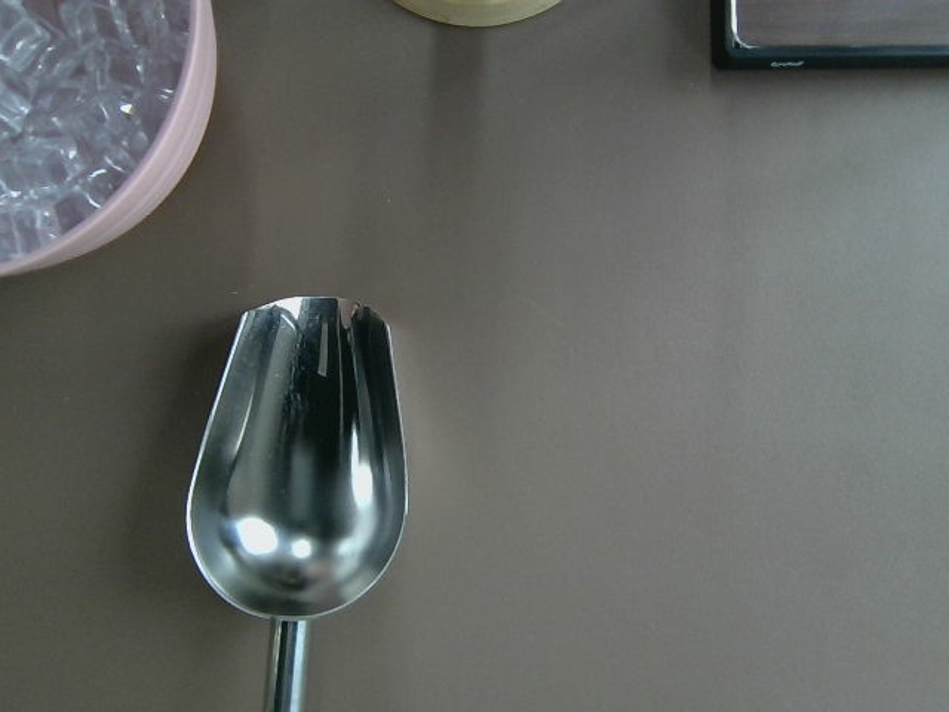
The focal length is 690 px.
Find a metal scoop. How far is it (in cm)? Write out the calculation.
Location: (298, 500)
Opposite edges: (193, 477), (401, 529)
Size in pixels = sqrt((401 - 193)**2 + (529 - 477)**2) = 214 px
True size ~ 9.7 cm
Depth = focal length * true size / size in pixels = 690 * 9.7 / 214 = 31.3 cm
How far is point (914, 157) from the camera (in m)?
0.352
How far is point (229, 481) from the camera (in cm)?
31.2
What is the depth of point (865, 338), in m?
0.352
